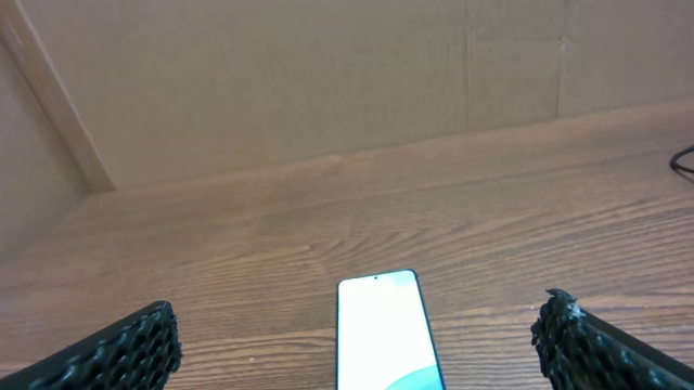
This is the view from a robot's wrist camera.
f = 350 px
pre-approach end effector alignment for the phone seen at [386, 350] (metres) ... 0.030 to the right, then 0.148 down
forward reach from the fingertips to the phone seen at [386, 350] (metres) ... 0.115
